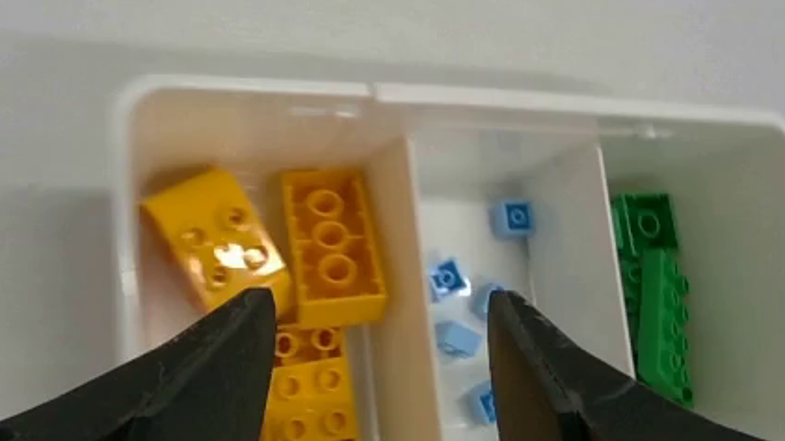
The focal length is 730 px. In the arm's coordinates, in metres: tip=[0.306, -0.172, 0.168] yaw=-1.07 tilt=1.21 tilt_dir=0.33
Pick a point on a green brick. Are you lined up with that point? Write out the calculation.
Green brick: pixel (665, 285)
Spot straight below the gripper: (240, 371)
Offset right in the image ≈ 0.186 m
Offset up in the image ≈ 0.043 m
Image right, in the arm's axes = (cos(yaw), sin(yaw)) = (cos(-1.07), sin(-1.07)) = (0.480, -0.877)
Image up, in the arm's axes = (-sin(yaw), cos(yaw)) = (0.877, 0.480)
Move = offset right · image right + offset up · image up = 0.186 · (0.480, -0.877) + 0.043 · (0.877, 0.480) = (0.127, -0.142) m
Target = tip + move = (0.306, -0.172) + (0.127, -0.142) = (0.433, -0.314) m
Distance to move = √(0.127² + (-0.142)²) = 0.191 m
Lined up (within 0.02 m)? 0.191 ≥ 0.02, so no
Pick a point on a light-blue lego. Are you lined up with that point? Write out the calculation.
Light-blue lego: pixel (478, 402)
Spot straight below the gripper: (240, 371)
Offset right in the image ≈ 0.106 m
Offset up in the image ≈ -0.010 m
Image right, in the arm's axes = (cos(yaw), sin(yaw)) = (cos(-1.07), sin(-1.07)) = (0.480, -0.877)
Image up, in the arm's axes = (-sin(yaw), cos(yaw)) = (0.877, 0.480)
Move = offset right · image right + offset up · image up = 0.106 · (0.480, -0.877) + (-0.010) · (0.877, 0.480) = (0.042, -0.098) m
Target = tip + move = (0.306, -0.172) + (0.042, -0.098) = (0.348, -0.270) m
Distance to move = √(0.042² + (-0.098)²) = 0.107 m
Lined up (within 0.02 m)? 0.107 ≥ 0.02, so no
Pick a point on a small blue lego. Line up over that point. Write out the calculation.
Small blue lego: pixel (512, 216)
Spot straight below the gripper: (240, 371)
Offset right in the image ≈ 0.118 m
Offset up in the image ≈ 0.074 m
Image right, in the arm's axes = (cos(yaw), sin(yaw)) = (cos(-1.07), sin(-1.07)) = (0.480, -0.877)
Image up, in the arm's axes = (-sin(yaw), cos(yaw)) = (0.877, 0.480)
Move = offset right · image right + offset up · image up = 0.118 · (0.480, -0.877) + 0.074 · (0.877, 0.480) = (0.122, -0.068) m
Target = tip + move = (0.306, -0.172) + (0.122, -0.068) = (0.428, -0.240) m
Distance to move = √(0.122² + (-0.068)²) = 0.140 m
Lined up to begin with (within 0.02 m)? 0.140 ≥ 0.02, so no
